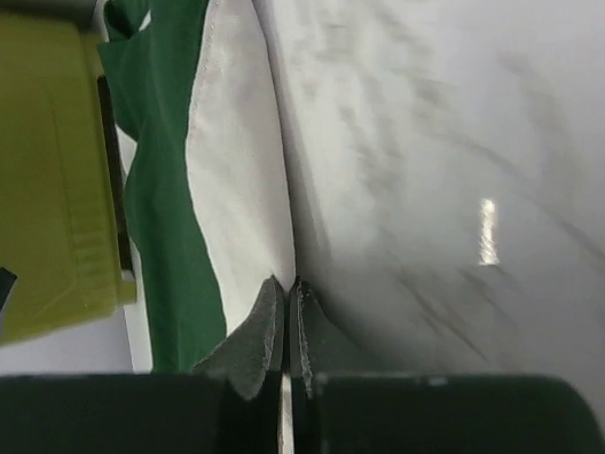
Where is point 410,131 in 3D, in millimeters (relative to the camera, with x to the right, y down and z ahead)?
(24, -21, 99)

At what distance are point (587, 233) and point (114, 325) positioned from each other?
0.802 m

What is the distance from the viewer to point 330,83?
0.122 metres

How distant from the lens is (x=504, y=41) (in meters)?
0.076

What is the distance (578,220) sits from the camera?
0.070 m

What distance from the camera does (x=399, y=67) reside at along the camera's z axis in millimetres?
98

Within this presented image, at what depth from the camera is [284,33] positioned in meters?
0.140

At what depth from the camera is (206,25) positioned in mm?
160

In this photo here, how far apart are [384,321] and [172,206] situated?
0.183 metres

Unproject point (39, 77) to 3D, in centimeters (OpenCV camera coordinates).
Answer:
(-26.0, -14.8, 43.5)

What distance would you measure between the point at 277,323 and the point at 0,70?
1.484 ft

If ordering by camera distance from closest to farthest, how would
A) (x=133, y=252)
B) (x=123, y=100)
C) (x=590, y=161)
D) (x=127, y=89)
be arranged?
(x=590, y=161) → (x=127, y=89) → (x=123, y=100) → (x=133, y=252)

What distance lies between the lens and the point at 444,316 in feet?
0.322

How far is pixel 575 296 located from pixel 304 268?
9.1 cm

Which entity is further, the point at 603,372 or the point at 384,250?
the point at 384,250

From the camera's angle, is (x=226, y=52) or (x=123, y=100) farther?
(x=123, y=100)

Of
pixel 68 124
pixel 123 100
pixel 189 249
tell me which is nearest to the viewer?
pixel 189 249

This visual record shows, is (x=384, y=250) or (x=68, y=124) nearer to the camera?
(x=384, y=250)

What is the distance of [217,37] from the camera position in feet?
0.511

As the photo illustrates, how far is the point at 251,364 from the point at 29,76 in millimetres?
468

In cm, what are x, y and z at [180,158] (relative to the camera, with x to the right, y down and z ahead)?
(-6.0, -3.4, 22.0)

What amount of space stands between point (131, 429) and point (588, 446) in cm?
3.2

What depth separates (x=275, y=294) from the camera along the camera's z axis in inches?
5.03
